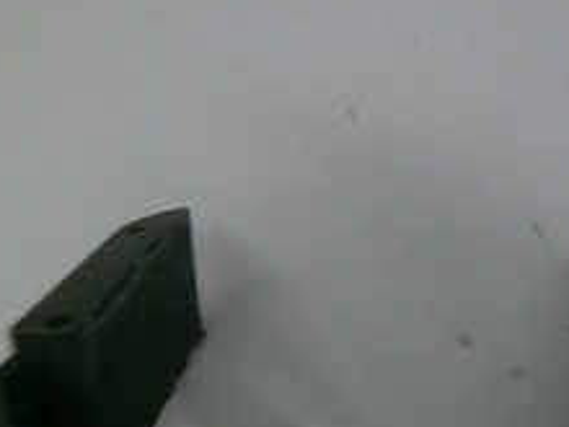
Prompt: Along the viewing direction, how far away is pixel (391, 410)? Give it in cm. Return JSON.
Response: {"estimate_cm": 10.0}

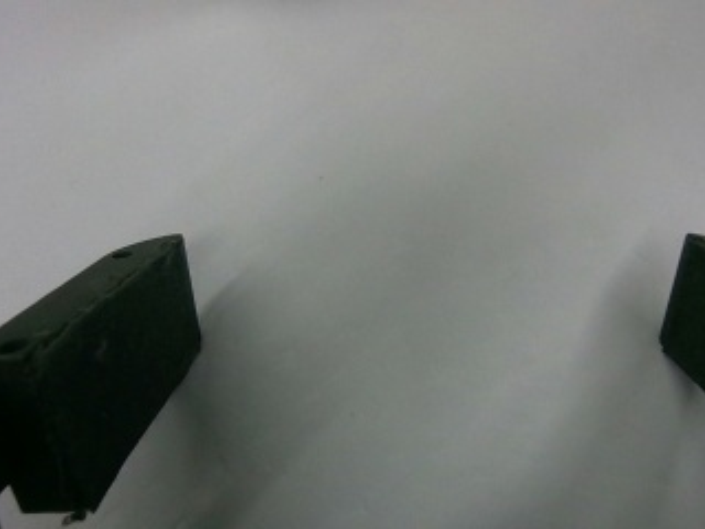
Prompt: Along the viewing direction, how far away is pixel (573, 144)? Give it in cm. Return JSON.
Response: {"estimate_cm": 11.3}

